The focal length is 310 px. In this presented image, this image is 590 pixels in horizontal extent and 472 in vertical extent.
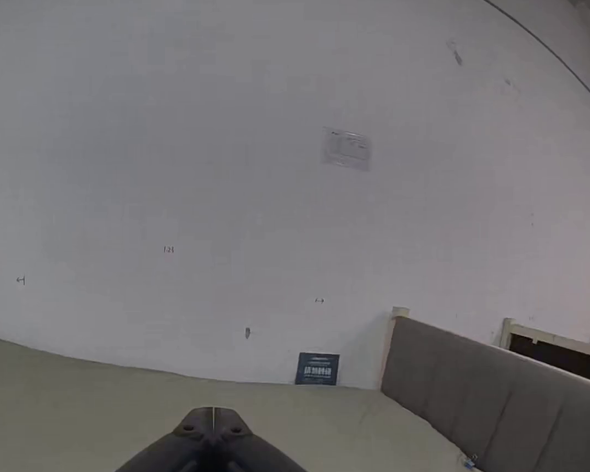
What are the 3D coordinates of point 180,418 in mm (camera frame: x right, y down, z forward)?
(-291, 492, 698)

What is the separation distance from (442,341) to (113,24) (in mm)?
1855

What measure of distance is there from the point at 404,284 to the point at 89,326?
52.13 inches

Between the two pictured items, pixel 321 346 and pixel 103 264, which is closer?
pixel 103 264

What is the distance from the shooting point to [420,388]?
36.46 inches

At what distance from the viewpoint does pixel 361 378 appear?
1.247m

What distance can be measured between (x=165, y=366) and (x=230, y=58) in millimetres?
1320

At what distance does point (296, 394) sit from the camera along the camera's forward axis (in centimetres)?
101.9

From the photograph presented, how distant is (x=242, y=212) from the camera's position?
1.178m

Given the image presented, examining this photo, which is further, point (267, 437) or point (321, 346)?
point (321, 346)

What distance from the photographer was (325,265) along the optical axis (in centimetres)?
124.7

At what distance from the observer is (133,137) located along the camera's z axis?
1.092 m

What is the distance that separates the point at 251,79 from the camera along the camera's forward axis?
1235 millimetres

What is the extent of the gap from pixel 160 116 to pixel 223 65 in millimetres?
360

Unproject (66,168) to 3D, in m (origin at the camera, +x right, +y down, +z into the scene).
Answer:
(-0.898, -0.307, 1.011)

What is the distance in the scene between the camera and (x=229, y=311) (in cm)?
113.1

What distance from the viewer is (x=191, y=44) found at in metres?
1.179

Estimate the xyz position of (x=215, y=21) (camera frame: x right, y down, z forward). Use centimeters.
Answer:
(-29.9, -101.2, 121.5)

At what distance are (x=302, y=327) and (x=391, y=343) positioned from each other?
380 mm

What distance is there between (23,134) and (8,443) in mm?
1257

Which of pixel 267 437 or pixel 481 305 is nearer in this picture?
pixel 267 437
